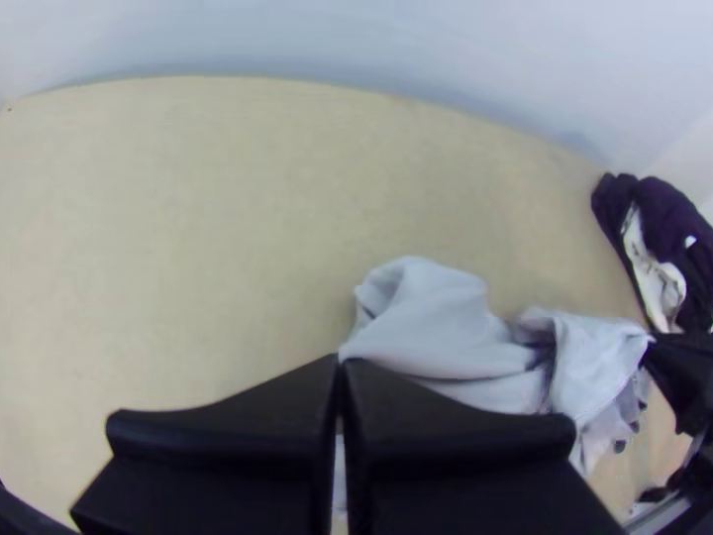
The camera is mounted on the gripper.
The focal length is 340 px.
Query: Between the spot at <481, 197> and the spot at <165, 384>, which is further from where the shot was taken?
Result: The spot at <481, 197> is more distant.
Query: Between the spot at <397, 156> and the spot at <378, 250>, which is further from where the shot was taken?
Result: The spot at <397, 156> is more distant.
Query: Between the spot at <54, 272> and the spot at <428, 104>, which is further from where the shot was taken?
Result: The spot at <428, 104> is more distant.
Query: Work out how far the spot at <397, 156> is from the spot at <481, 197>.
Result: Estimated: 118 mm.
Query: If I'm looking through this camera, how far away is the spot at <138, 405>?
Result: 204 mm.
Query: Can you measure the spot at <54, 272> to the spot at <138, 405>?
Result: Just about 143 mm.
